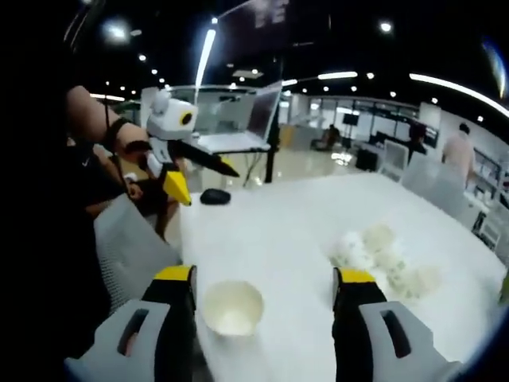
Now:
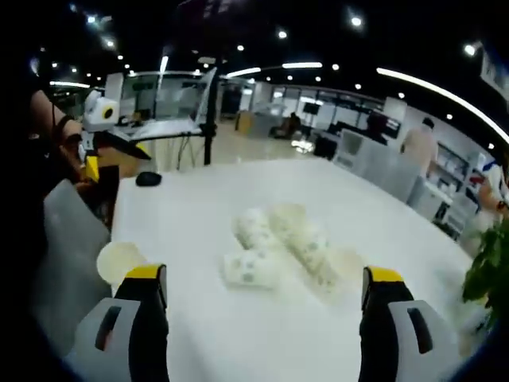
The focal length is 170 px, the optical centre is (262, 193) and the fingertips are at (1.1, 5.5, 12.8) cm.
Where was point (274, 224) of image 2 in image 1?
[370, 246]
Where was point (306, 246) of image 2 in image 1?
[395, 265]
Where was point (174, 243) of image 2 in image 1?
[267, 270]
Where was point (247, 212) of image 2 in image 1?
[346, 236]
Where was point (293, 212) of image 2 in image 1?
[384, 234]
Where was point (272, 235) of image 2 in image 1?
[370, 257]
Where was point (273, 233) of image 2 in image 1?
[370, 255]
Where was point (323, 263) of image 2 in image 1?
[412, 280]
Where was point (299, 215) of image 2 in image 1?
[388, 236]
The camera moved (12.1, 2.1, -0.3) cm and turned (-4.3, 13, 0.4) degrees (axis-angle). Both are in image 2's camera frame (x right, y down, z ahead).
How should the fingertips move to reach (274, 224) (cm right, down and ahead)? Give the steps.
Same point in image 1: (370, 246)
Lens distortion: too large to triangulate
Estimated depth ≈ 32.6 cm
Right of the camera = (x − centre x) × depth / focal length = (274 − 262) × 32.6 / 170 = 2.3 cm
Down from the camera = (y − centre y) × depth / focal length = (224 − 193) × 32.6 / 170 = 5.9 cm
From the fingertips = (right, down, depth) − fingertips = (2.3, 5.9, 32.6) − (1.1, 5.5, 12.8) = (1.2, 0.4, 19.8) cm
Is that point where the fingertips would close? no
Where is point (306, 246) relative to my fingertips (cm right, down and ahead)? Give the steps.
Same point in image 1: (395, 265)
Lens distortion: too large to triangulate
Estimated depth ≈ 30.0 cm
Right of the camera ≈ 8.3 cm
Down from the camera ≈ 9.8 cm
From the fingertips = (right, down, depth) − fingertips = (8.3, 9.8, 30.0) − (1.1, 5.5, 12.8) = (7.2, 4.3, 17.2) cm
Is that point where the fingertips would close? no
